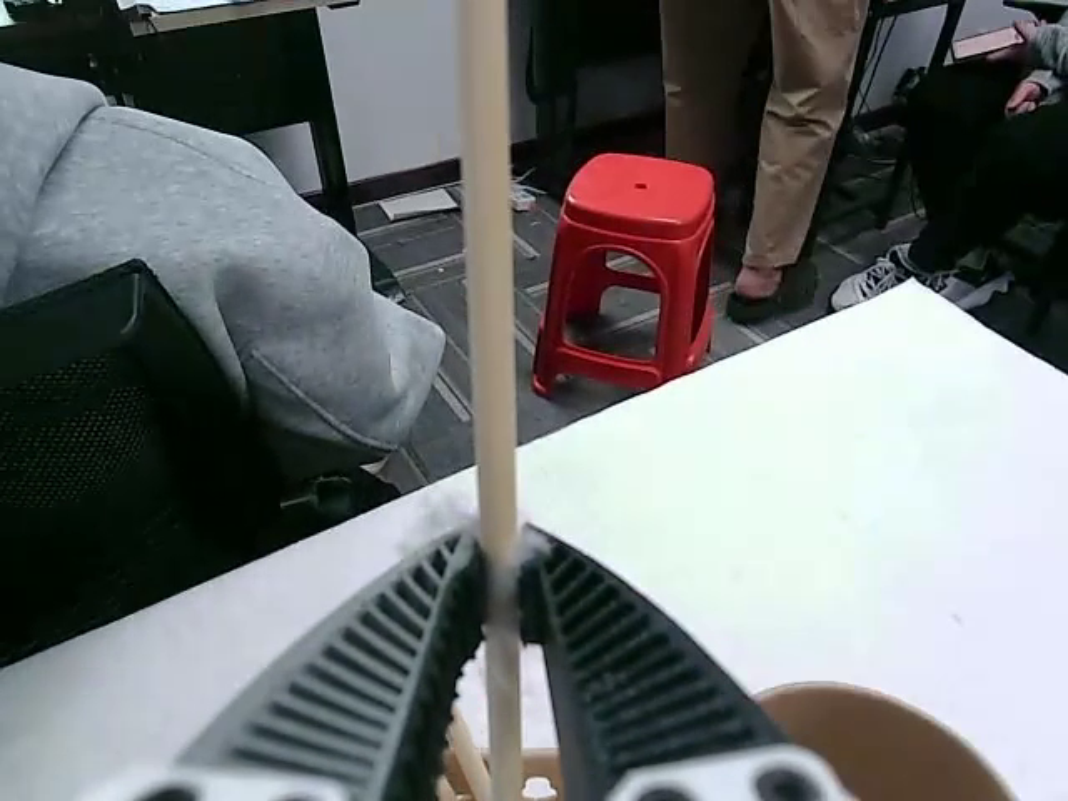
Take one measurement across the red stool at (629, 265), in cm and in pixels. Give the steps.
True span ≈ 42.9 cm
Edge pixels: (619, 383), (640, 157)
Apparent span = √((640 − 619)² + (383 − 157)²) = 227 px
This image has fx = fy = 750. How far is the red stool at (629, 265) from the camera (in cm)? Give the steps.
Depth = focal length × true span / apparent span = 750 × 42.9 / 227 = 141.7 cm
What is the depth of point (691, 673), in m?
0.096
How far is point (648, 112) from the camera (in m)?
2.424
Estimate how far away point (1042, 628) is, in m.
0.392
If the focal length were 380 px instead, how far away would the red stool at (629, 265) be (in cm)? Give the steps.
Depth = focal length × true span / apparent span = 380 × 42.9 / 227 = 71.8 cm
